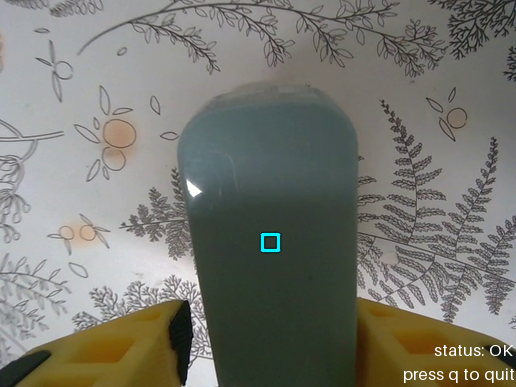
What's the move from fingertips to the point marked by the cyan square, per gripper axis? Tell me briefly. Looks like 0.0 in right, 1.4 in up and 0.7 in back.
